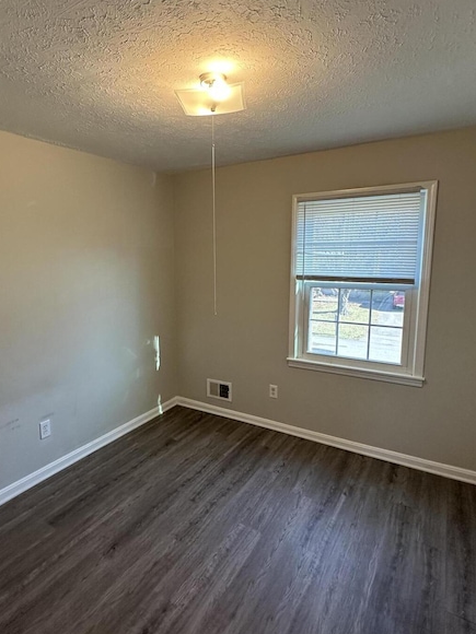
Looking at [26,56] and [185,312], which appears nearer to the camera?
[26,56]

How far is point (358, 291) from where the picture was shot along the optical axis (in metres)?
3.04

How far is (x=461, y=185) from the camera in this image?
2.59 m

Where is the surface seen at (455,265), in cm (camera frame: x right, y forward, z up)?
(141, 266, 35)

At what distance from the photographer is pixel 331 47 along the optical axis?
146 centimetres

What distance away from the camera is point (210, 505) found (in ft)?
8.06

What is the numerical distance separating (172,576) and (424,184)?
2.80 metres

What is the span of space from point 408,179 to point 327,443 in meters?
2.10

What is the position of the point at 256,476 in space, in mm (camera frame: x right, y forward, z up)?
(114, 2796, -1138)

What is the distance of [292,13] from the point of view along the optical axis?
4.05ft

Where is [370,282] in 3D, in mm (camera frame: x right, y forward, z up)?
(967, 2956, 263)

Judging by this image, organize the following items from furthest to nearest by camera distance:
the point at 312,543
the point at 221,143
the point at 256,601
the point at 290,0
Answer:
the point at 221,143 → the point at 312,543 → the point at 256,601 → the point at 290,0

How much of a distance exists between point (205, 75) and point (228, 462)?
2.53 m

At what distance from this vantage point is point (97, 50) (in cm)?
138

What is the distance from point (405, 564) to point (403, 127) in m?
2.50

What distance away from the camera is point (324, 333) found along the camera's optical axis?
323 cm

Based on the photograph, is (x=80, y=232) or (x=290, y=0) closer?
(x=290, y=0)

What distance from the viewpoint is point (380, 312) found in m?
3.00

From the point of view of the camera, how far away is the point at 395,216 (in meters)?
2.82

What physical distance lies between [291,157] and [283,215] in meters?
0.45

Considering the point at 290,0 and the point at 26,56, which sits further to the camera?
the point at 26,56

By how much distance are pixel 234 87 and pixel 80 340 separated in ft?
6.83

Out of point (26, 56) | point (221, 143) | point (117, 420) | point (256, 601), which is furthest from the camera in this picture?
point (117, 420)
